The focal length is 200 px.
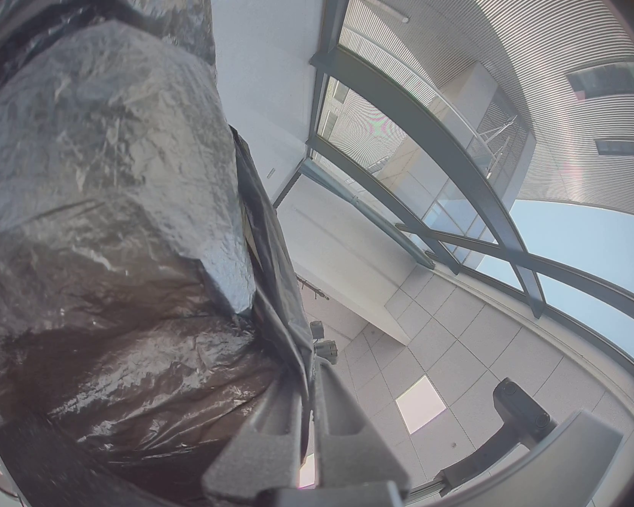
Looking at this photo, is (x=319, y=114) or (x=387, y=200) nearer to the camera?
(x=319, y=114)

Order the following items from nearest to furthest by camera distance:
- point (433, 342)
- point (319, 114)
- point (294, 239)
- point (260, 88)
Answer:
point (260, 88)
point (319, 114)
point (433, 342)
point (294, 239)

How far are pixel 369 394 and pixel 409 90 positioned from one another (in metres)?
3.578

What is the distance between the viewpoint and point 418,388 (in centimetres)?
209.0

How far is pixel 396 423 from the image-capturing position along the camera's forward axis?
6.421 feet

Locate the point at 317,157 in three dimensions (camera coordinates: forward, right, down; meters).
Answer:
(2.728, 0.013, -1.397)

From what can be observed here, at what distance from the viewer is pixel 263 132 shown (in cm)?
98.3

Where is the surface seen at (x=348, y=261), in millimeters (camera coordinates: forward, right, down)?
(3412, 539, 144)

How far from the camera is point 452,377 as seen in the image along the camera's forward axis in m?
1.799

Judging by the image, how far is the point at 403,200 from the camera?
2312 mm

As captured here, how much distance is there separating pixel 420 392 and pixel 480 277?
166.2 cm

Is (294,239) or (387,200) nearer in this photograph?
(387,200)

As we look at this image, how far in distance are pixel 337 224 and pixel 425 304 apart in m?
1.922

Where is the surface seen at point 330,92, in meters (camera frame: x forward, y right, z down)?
(1.196, 0.118, -1.157)

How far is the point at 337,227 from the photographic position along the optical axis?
329.8 centimetres

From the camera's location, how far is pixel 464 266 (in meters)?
2.500

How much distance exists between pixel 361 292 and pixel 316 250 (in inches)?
43.44

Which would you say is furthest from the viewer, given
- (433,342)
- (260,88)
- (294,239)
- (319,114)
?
(294,239)

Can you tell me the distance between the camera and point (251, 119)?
0.769m

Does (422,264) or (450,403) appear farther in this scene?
(422,264)

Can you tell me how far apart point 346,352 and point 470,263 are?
110.36 inches

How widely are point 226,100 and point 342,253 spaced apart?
2991 mm

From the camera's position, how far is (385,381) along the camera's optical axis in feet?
8.487
